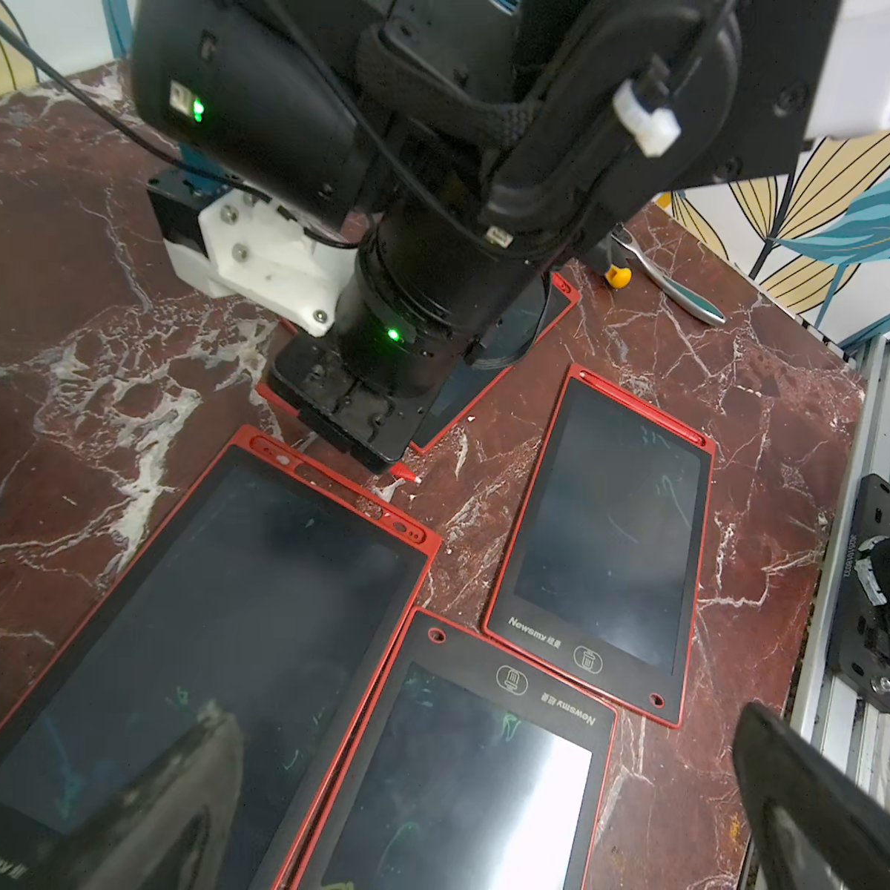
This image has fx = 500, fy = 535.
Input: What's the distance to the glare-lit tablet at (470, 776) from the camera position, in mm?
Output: That's 273 millimetres.
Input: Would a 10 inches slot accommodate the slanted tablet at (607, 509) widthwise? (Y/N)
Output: Y
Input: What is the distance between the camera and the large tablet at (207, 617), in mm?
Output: I'd say 267 millimetres.
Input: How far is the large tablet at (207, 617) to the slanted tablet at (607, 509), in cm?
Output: approx 26.6 centimetres
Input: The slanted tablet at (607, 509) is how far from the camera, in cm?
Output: Approximately 37.4 centimetres.
